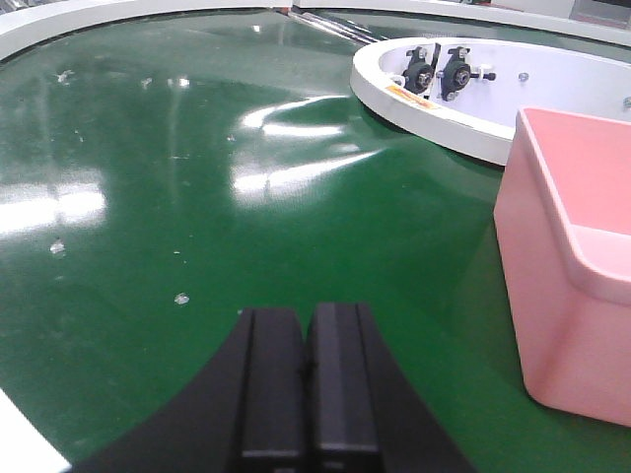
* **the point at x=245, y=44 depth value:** 94 cm
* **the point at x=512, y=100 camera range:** 103 cm
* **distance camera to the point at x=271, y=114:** 63 cm
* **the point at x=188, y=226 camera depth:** 39 cm
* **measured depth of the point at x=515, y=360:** 31 cm
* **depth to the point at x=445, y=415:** 27 cm
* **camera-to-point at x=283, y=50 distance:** 93 cm
